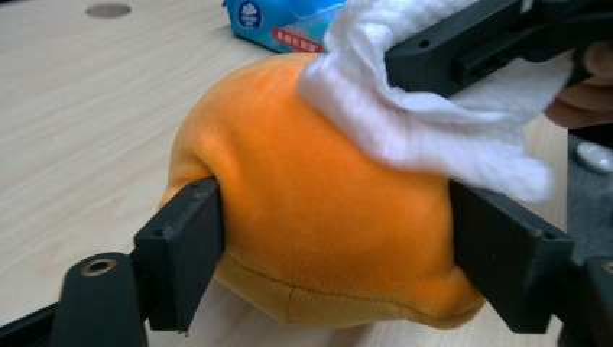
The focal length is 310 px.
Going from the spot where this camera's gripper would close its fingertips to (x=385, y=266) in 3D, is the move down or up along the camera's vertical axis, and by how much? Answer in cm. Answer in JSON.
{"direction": "down", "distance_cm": 2.1}

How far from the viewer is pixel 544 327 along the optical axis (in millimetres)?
69

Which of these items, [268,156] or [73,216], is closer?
[268,156]

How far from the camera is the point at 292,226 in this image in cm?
8.1

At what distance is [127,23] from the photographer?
363 millimetres

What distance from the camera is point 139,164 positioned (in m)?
0.219

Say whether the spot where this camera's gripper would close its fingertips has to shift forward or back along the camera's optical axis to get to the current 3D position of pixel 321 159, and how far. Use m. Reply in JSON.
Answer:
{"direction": "back", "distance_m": 0.032}

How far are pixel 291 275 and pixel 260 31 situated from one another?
310mm

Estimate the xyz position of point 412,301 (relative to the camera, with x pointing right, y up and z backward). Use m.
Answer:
(0.029, -0.034, -0.084)

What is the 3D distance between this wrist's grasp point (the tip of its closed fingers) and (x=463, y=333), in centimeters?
11.5

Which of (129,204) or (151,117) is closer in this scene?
(129,204)

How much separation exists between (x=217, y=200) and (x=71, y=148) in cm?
20.1

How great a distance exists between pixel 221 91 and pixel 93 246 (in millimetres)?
140

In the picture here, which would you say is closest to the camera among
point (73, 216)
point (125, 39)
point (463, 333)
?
point (463, 333)

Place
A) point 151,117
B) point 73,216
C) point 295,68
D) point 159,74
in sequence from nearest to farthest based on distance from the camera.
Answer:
point 295,68 → point 73,216 → point 151,117 → point 159,74

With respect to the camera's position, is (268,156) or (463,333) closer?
(268,156)

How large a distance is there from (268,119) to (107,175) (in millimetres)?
177

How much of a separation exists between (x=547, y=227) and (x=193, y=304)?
0.080 metres

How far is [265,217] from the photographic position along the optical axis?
0.271 ft

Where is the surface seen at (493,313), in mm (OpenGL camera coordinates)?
(103, -77, -172)

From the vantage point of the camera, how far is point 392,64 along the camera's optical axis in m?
0.090

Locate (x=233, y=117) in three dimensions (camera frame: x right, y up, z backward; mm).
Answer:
(-20, 16, -87)

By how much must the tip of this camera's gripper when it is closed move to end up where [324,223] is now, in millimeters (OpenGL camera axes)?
(-5, -5, 34)

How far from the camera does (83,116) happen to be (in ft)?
0.810

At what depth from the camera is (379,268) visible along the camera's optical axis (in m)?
0.095

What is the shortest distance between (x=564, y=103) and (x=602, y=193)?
4.694ft

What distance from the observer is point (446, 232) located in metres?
0.084
